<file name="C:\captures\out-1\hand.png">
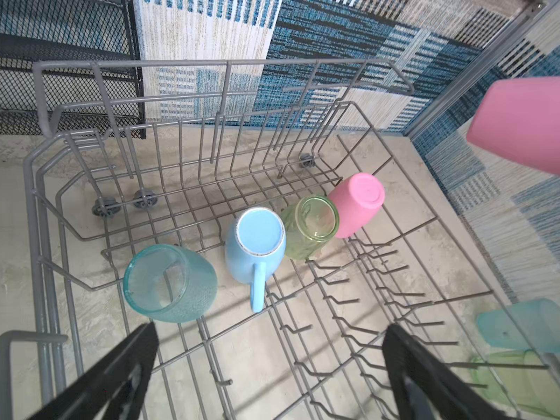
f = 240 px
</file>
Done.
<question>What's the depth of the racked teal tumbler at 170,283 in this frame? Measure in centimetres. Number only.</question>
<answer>20.5</answer>
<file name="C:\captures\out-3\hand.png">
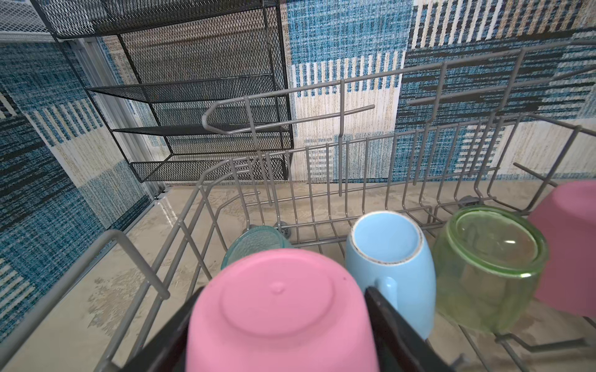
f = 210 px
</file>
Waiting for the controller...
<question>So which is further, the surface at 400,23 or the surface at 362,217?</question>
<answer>surface at 400,23</answer>
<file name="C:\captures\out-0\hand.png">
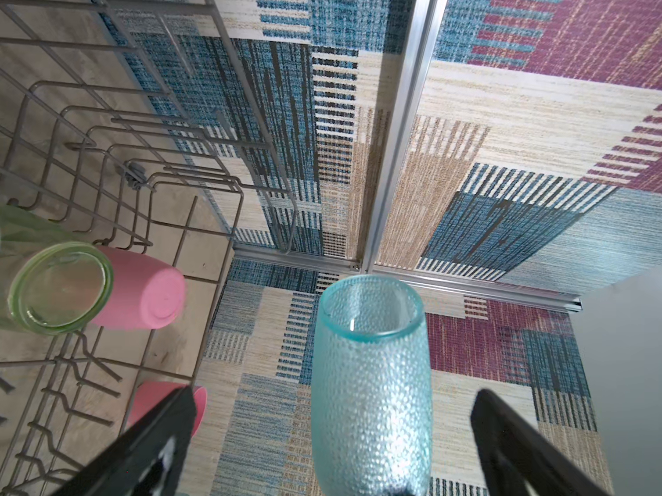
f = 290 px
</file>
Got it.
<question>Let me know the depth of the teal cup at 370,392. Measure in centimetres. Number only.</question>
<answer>15.2</answer>
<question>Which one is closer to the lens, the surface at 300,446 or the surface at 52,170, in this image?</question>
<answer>surface at 52,170</answer>
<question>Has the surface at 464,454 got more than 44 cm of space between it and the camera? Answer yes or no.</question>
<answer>Yes.</answer>
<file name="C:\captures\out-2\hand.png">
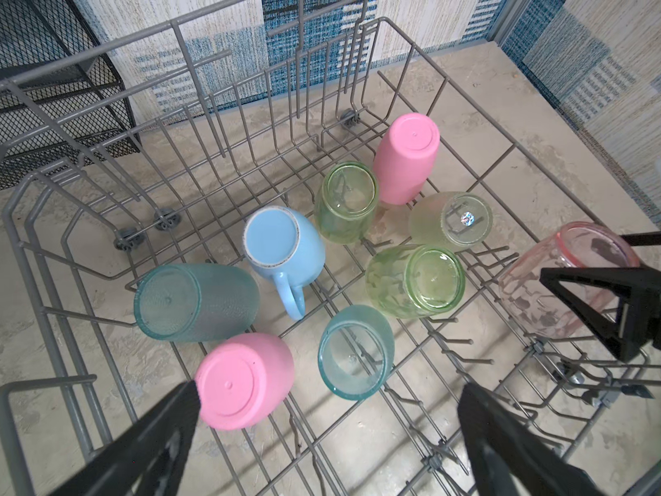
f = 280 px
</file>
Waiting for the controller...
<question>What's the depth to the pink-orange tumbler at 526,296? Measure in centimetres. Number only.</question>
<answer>29.5</answer>
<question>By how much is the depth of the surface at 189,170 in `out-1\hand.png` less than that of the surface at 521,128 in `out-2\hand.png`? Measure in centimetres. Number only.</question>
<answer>11.2</answer>
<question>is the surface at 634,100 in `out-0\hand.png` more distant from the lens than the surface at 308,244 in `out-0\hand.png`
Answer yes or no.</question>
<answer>No.</answer>
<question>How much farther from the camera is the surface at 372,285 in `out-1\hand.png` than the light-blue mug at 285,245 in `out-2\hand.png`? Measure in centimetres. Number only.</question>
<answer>20.5</answer>
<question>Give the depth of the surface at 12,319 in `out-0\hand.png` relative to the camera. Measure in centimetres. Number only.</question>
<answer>19.1</answer>
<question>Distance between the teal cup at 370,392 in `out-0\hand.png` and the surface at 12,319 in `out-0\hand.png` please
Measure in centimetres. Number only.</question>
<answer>22.8</answer>
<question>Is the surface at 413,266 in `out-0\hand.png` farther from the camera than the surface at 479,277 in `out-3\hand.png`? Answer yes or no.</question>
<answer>Yes.</answer>
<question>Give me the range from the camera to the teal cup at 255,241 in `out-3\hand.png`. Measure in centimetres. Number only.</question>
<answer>17.9</answer>
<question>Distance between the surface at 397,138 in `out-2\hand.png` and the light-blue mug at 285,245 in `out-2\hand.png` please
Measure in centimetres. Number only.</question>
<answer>17.5</answer>
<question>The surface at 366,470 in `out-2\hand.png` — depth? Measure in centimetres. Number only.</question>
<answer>33.0</answer>
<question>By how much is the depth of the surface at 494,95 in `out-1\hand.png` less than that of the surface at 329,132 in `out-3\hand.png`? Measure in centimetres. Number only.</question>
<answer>24.7</answer>
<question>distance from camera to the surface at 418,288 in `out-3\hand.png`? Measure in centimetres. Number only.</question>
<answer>16.1</answer>
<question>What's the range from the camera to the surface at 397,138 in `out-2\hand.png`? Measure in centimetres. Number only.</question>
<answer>31.7</answer>
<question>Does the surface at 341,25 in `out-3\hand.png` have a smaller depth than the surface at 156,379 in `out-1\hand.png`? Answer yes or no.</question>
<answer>No.</answer>
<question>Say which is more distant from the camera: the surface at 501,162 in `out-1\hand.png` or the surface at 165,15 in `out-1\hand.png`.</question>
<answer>surface at 501,162 in `out-1\hand.png`</answer>
